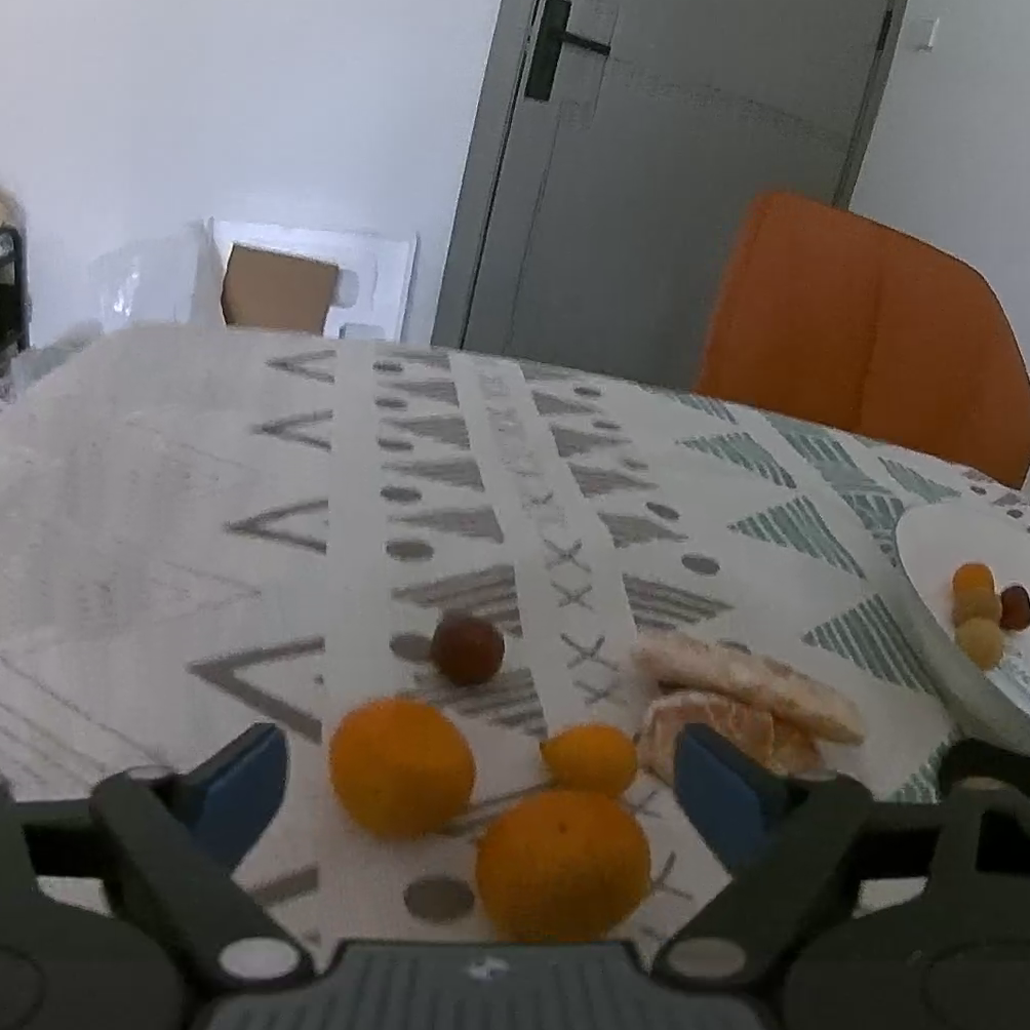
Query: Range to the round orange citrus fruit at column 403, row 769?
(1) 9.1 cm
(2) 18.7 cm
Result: 2
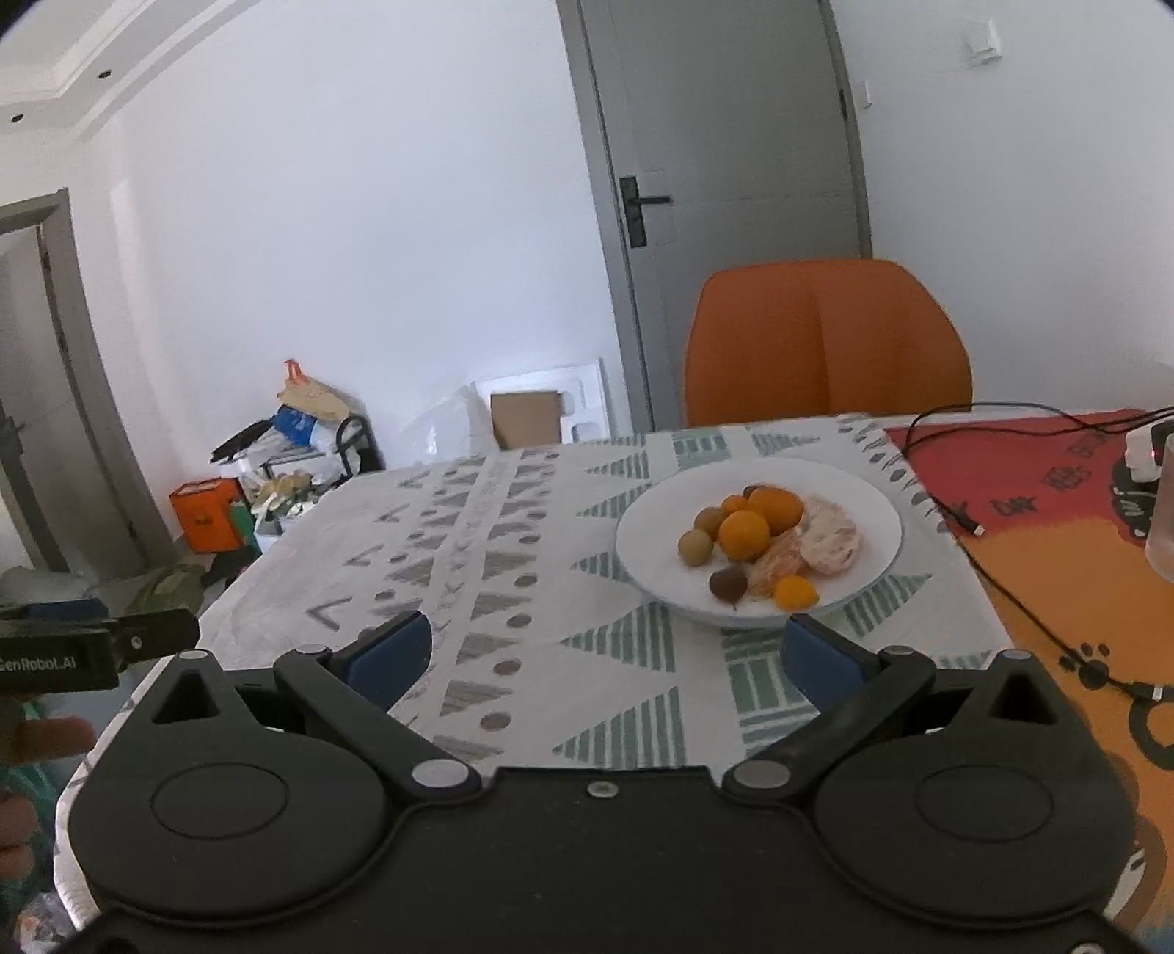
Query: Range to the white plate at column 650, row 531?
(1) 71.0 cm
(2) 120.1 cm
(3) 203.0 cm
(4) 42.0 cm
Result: 4
